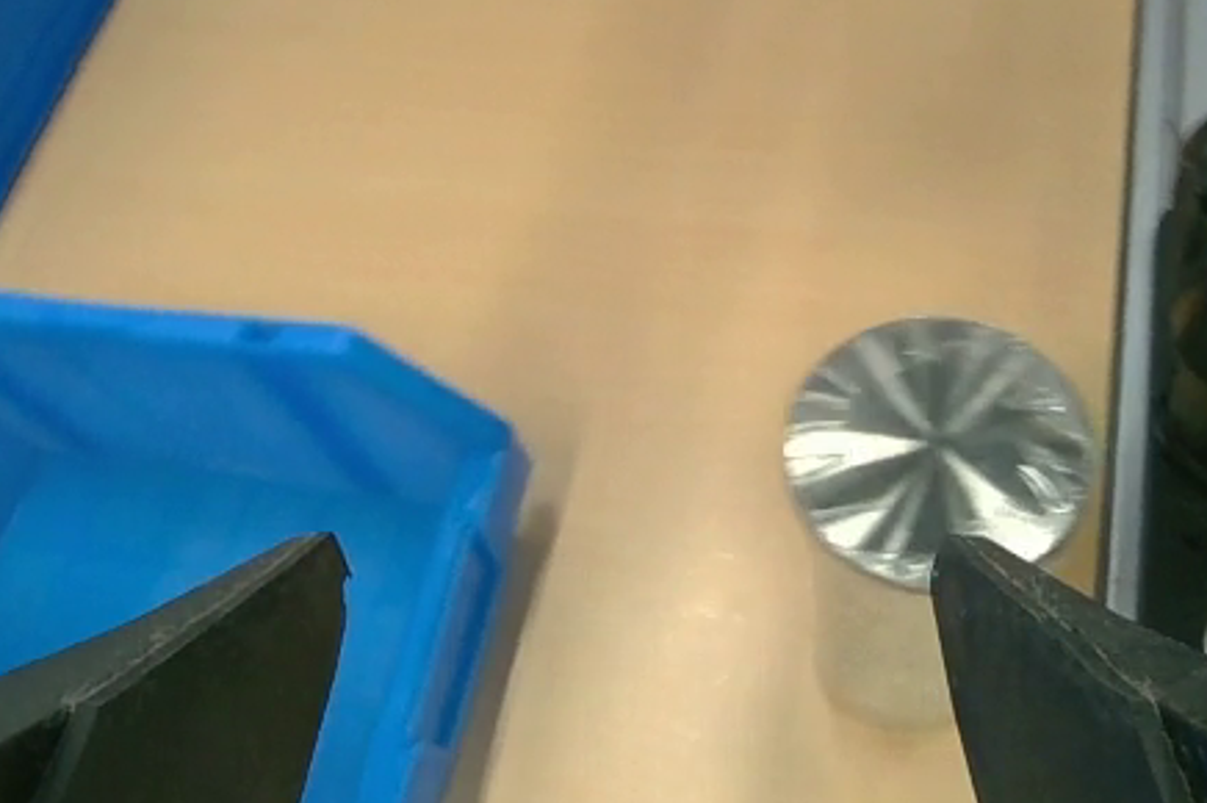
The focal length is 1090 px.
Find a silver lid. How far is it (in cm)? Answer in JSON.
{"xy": [934, 427], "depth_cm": 24.4}
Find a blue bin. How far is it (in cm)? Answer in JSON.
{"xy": [53, 463], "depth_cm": 44.9}
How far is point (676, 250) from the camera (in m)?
0.47
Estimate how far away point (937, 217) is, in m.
0.46
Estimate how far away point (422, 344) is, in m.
0.46
